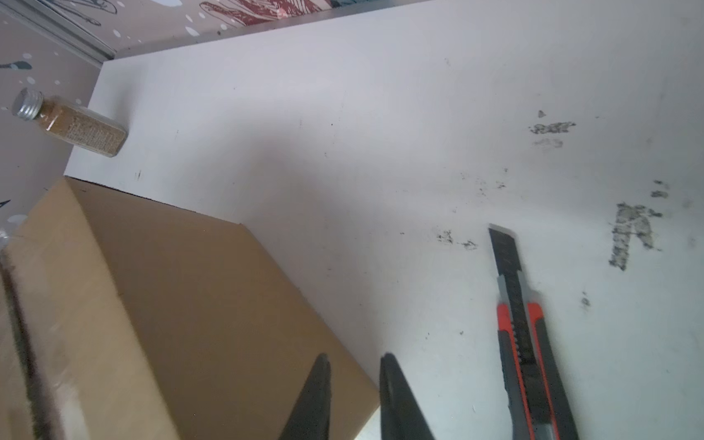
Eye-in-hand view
- Please compute the straight-line distance between the spot at pixel <616, 391> and the spot at pixel <191, 176>. Give it in mm. A rough figure will do.
- It comes to 475 millimetres.
- Measured from the camera, is the spot at pixel <616, 391> farther than the spot at pixel <323, 65>? Answer yes or no.
- No
- Is it the spot at pixel <152, 266> or the spot at pixel <165, 236> that's farther from the camera?
- The more distant is the spot at pixel <165, 236>.
- What is the depth value of the spot at pixel <553, 307>? Give it in mm. A rough figure will do.
- Maybe 207 millimetres.
- Which is closest to the camera between the spot at pixel <191, 176> and the spot at pixel <237, 289>?
- The spot at pixel <237, 289> is the nearer one.
- If you measured straight from the spot at pixel <237, 289> to the spot at pixel <323, 65> with a ruler, what would you get? Give it in mm. A rough figure will do.
- ~262 millimetres
- How distant is the spot at pixel <152, 266> from the spot at pixel <553, 307>? Give it in mm. A rough figure will do.
- Straight line: 277 millimetres.
